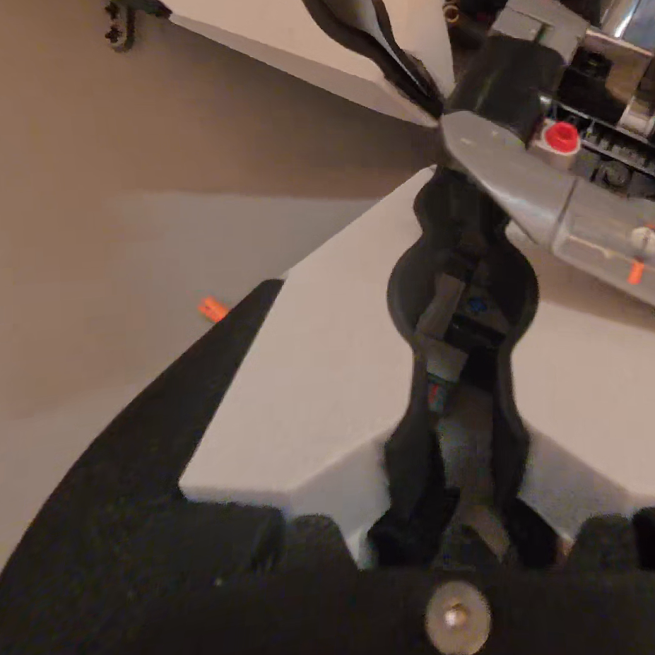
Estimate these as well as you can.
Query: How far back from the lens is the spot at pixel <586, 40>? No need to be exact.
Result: approx. 11 centimetres
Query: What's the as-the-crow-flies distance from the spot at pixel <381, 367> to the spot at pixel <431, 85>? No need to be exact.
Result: approx. 8 centimetres
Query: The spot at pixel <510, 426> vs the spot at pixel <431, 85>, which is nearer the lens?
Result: the spot at pixel <510, 426>
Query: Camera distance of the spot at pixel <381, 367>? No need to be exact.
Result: approx. 8 centimetres
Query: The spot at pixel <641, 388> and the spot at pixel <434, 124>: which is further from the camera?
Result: the spot at pixel <434, 124>
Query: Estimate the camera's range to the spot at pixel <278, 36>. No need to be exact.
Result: approx. 12 centimetres
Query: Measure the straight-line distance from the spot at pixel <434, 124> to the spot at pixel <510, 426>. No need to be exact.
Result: approx. 9 centimetres
